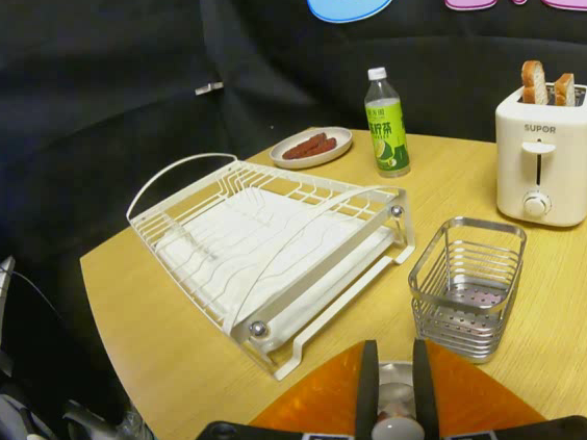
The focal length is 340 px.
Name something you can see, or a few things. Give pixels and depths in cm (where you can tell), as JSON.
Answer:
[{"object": "white toaster", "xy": [545, 154], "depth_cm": 27.3}, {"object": "white wire dish rack", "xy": [265, 242]}, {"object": "wire basket", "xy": [466, 287]}, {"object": "pale spoon", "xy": [397, 434]}, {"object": "green bottle", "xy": [386, 125], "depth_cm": 50.0}]

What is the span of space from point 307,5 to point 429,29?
1.192 ft

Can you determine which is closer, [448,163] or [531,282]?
[531,282]

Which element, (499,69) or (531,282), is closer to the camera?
(531,282)

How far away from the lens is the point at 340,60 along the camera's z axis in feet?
2.535

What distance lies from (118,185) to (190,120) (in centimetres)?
35.8

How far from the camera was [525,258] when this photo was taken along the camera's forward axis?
0.298 meters

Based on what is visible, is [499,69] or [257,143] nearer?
[499,69]

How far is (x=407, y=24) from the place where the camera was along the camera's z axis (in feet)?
1.934

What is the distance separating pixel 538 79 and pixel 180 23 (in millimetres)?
1135

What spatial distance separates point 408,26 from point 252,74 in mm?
581

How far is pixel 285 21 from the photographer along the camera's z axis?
0.816 meters

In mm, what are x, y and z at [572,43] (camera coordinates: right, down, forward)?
(465, -376, 373)

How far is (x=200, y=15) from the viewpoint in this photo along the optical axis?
38.71 inches

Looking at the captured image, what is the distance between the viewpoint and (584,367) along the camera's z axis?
16.8 centimetres

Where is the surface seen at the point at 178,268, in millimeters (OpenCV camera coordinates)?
(-176, 82, 487)

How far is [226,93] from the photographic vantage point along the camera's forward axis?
3.655 feet

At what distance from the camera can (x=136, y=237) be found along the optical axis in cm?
66.8
